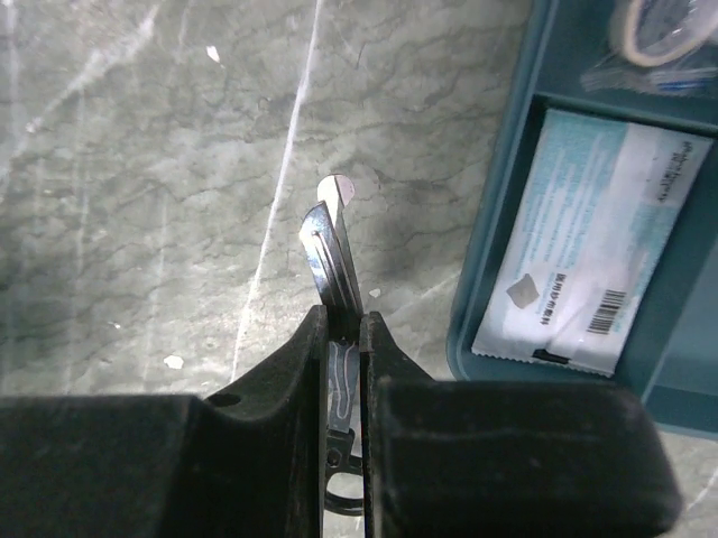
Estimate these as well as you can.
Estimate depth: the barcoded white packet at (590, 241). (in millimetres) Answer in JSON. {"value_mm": 164}
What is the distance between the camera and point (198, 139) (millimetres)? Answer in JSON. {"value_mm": 166}
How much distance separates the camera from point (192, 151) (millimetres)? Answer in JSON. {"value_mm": 168}
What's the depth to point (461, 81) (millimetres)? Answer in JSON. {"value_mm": 155}
